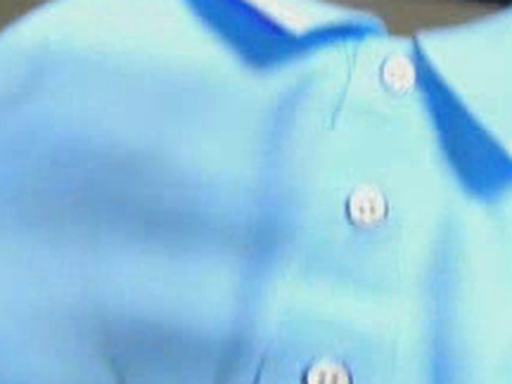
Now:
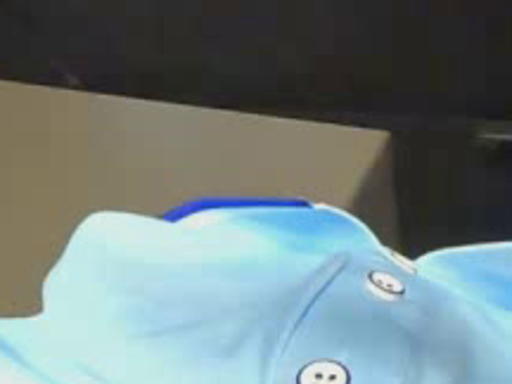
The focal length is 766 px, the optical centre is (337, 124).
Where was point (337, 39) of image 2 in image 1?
out of view
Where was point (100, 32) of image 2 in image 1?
out of view
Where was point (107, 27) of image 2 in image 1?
out of view
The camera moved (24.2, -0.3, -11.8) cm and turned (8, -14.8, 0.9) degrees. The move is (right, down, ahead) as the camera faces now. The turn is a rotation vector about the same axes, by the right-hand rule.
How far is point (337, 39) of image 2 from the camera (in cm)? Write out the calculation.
Same point in image 1: out of view, so can't triangulate
Estimated depth ≈ 85.9 cm
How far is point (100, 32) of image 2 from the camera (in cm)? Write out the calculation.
Same point in image 1: out of view, so can't triangulate
Estimated depth ≈ 94.5 cm
